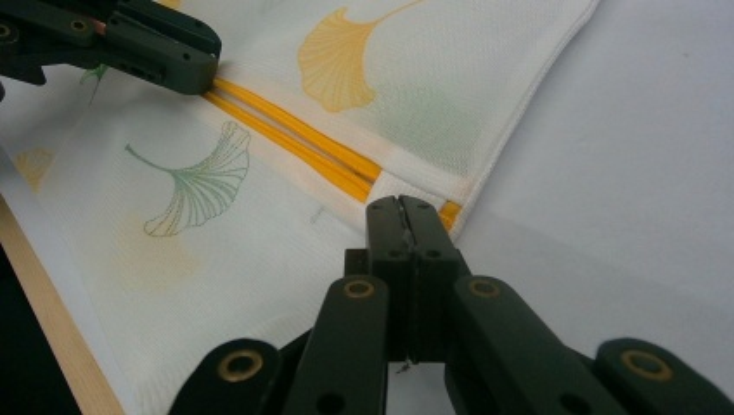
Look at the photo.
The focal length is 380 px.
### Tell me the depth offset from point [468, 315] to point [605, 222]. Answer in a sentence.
Along the optical axis, point [605, 222] lies beyond point [468, 315] by 3.1 cm.

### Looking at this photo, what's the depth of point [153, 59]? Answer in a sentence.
The distance from the camera to point [153, 59] is 15.0 cm.

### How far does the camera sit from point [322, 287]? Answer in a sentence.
Point [322, 287] sits 10.6 cm from the camera.

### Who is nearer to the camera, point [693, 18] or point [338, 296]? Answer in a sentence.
Between point [693, 18] and point [338, 296], the one closer to the camera is point [338, 296].

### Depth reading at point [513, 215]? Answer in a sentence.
From the lens, point [513, 215] is about 10.2 cm away.

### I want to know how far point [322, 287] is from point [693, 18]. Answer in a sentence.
The segment joining point [322, 287] and point [693, 18] has a length of 12.5 cm.

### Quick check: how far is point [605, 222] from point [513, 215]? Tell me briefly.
Straight-line distance, point [605, 222] to point [513, 215]: 2.1 cm.

